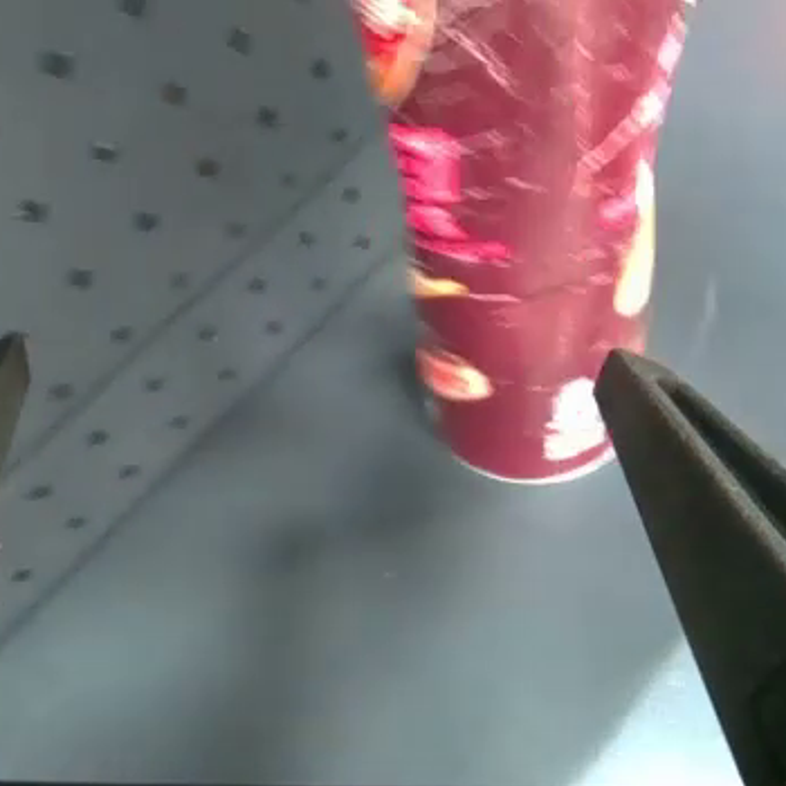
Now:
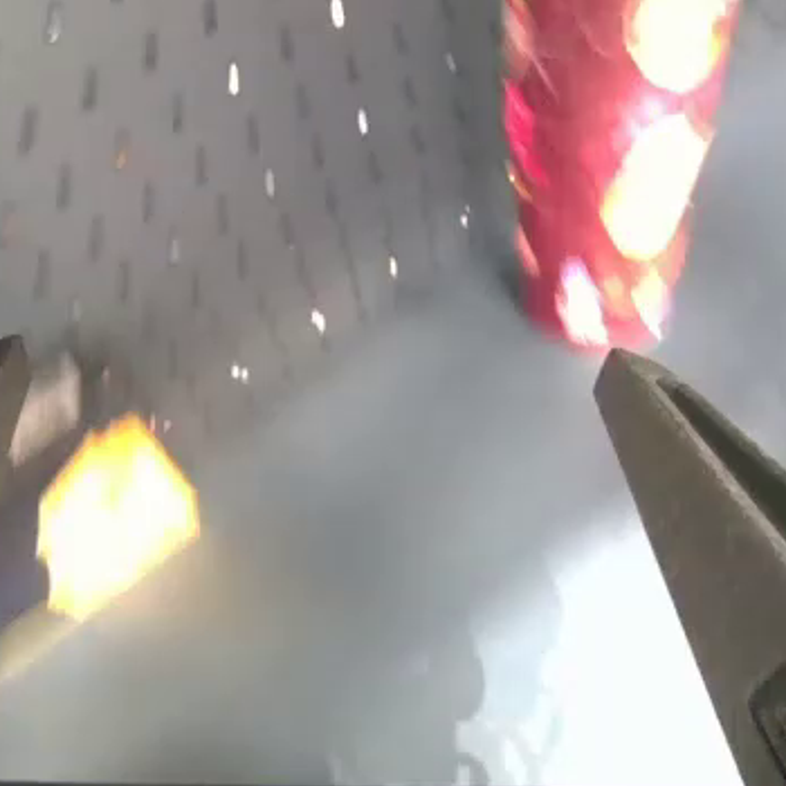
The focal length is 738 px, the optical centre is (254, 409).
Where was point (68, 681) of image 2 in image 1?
out of view
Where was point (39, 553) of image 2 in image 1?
out of view
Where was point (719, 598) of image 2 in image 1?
on the gripper
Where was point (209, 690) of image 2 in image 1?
out of view
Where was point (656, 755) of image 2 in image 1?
out of view
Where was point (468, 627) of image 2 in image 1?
out of view
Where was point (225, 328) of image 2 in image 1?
out of view
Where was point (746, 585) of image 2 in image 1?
on the gripper
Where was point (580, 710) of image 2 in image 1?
out of view
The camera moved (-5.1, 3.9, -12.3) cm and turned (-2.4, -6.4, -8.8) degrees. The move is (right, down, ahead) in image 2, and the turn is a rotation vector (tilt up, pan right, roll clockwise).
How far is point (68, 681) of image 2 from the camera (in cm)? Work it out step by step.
Match in image 1: out of view, so can't triangulate
Estimated depth: about 33.1 cm
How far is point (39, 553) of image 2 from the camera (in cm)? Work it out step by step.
Match in image 1: out of view, so can't triangulate
Estimated depth: about 31.4 cm
